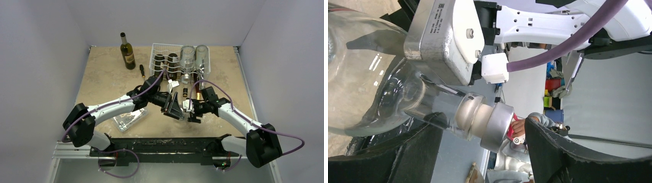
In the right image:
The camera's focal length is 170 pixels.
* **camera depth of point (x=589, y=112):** 97.8 inches
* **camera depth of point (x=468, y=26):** 3.8 inches
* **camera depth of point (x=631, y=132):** 89.5 inches
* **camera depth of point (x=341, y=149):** 9.0 inches
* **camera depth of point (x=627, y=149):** 88.1 inches
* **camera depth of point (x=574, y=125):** 98.0 inches
